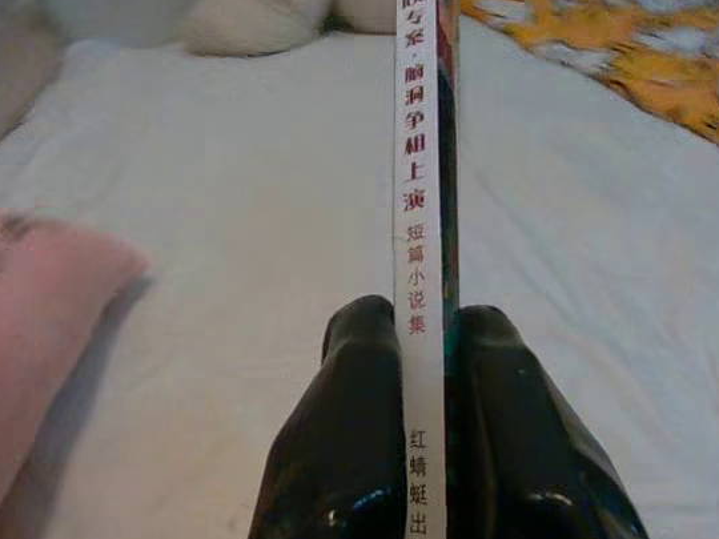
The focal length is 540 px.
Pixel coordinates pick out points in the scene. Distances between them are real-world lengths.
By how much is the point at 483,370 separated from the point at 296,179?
50.8cm

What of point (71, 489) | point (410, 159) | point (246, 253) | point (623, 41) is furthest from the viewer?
point (623, 41)

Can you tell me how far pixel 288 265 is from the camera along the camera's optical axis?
0.441 meters

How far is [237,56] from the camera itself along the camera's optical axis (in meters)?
0.910

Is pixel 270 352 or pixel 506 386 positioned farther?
pixel 270 352

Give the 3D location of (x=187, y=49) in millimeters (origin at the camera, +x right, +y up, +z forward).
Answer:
(-294, 375, 938)

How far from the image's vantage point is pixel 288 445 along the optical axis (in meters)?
0.064

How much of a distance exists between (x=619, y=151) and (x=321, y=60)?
1.617ft

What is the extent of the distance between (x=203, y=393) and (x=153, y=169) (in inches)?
13.50

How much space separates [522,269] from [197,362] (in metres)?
0.250

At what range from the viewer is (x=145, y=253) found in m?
0.463

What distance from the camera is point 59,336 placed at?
0.280 metres

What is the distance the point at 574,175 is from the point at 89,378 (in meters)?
0.464

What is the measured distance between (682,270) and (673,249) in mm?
30

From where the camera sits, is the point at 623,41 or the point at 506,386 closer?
the point at 506,386

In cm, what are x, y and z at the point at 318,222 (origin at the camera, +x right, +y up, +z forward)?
(-3.6, 4.1, 49.3)

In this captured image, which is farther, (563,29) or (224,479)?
(563,29)

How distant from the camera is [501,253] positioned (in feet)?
1.449

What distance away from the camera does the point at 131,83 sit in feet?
2.756

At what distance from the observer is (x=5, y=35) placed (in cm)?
85.0

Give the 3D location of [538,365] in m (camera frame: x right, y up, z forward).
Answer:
(0.024, -0.013, 0.072)

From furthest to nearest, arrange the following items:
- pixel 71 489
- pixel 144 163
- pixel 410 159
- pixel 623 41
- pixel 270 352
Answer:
pixel 623 41 → pixel 144 163 → pixel 270 352 → pixel 71 489 → pixel 410 159

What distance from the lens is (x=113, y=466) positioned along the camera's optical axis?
0.292 meters
